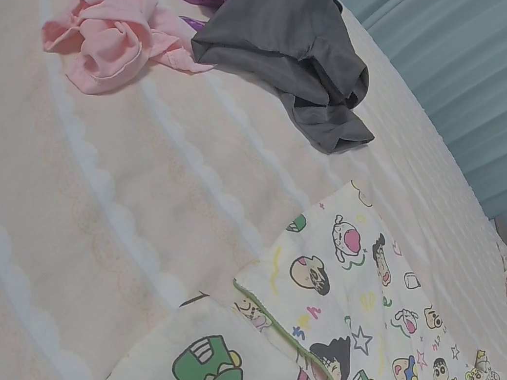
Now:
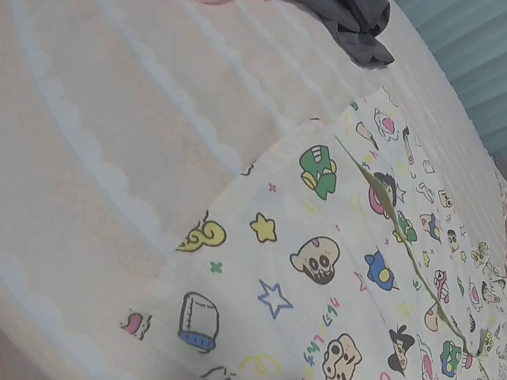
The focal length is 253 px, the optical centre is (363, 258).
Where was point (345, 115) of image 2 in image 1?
[276, 248]
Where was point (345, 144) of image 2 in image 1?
[267, 305]
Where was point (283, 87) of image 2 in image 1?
[175, 222]
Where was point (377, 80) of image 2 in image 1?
[349, 166]
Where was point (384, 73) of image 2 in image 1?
[360, 154]
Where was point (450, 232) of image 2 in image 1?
[437, 362]
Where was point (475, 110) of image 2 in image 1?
[474, 173]
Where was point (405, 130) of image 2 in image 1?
[377, 240]
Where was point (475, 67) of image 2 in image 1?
[474, 129]
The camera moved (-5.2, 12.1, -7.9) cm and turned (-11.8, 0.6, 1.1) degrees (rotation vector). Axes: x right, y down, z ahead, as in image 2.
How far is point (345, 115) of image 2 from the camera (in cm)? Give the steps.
Same point in image 1: (276, 248)
Lens distortion: too large to triangulate
Depth ≈ 27.4 cm
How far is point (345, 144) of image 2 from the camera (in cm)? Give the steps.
Same point in image 1: (267, 305)
Lens distortion: too large to triangulate
Depth ≈ 25.4 cm
